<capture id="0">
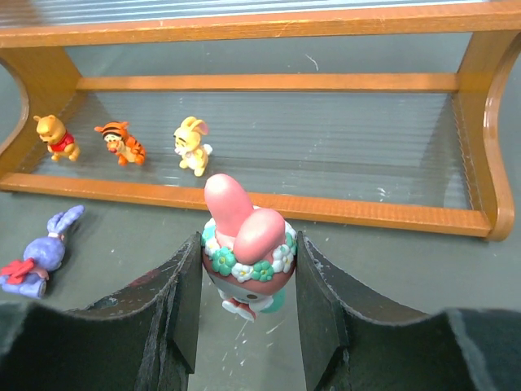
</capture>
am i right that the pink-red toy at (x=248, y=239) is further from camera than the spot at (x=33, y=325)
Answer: Yes
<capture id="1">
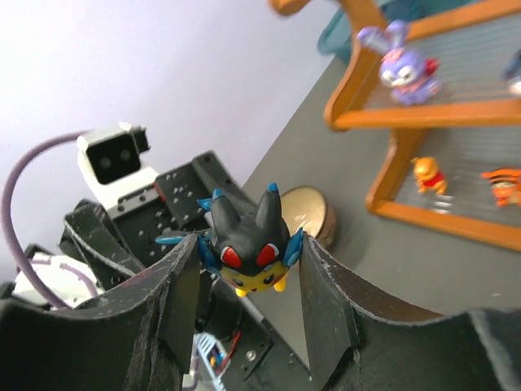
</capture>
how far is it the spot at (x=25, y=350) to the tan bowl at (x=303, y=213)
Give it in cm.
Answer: 48.4 cm
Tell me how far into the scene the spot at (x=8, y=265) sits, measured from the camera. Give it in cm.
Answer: 62.8 cm
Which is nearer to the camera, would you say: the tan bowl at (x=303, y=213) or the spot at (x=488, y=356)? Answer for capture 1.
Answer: The spot at (x=488, y=356)
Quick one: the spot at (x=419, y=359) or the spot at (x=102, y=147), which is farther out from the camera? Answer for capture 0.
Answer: The spot at (x=102, y=147)
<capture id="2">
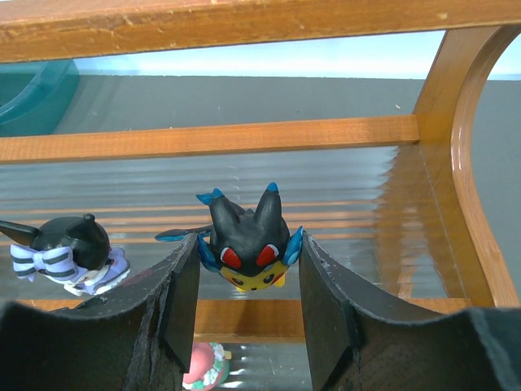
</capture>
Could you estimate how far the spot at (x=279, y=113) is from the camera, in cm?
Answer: 45.6 cm
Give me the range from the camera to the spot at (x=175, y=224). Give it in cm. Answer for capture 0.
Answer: 30.5 cm
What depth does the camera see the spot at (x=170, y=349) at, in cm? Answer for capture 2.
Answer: 8.6 cm
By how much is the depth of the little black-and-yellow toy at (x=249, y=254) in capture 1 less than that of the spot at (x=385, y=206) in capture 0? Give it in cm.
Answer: 12.5 cm
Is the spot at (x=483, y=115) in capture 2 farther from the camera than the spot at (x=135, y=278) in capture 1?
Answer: Yes
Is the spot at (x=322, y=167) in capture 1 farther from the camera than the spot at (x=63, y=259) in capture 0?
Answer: Yes
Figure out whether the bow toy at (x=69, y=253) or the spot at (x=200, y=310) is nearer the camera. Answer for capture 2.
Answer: The bow toy at (x=69, y=253)
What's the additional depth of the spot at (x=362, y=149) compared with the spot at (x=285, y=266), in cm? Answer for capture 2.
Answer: 7.6 cm
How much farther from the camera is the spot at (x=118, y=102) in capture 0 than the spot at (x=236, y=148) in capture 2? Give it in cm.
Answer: 19.4 cm
